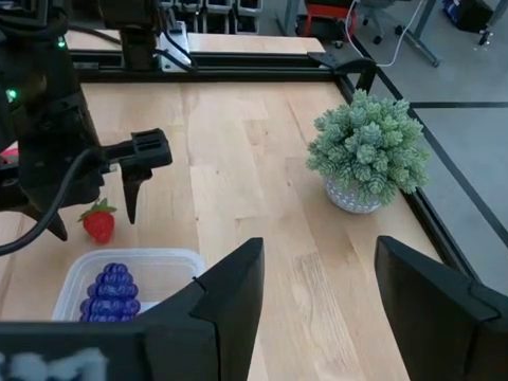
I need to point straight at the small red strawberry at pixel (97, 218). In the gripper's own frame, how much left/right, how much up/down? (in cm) left by 21.5cm, down by 10.1cm
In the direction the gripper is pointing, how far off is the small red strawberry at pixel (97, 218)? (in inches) 9.4in
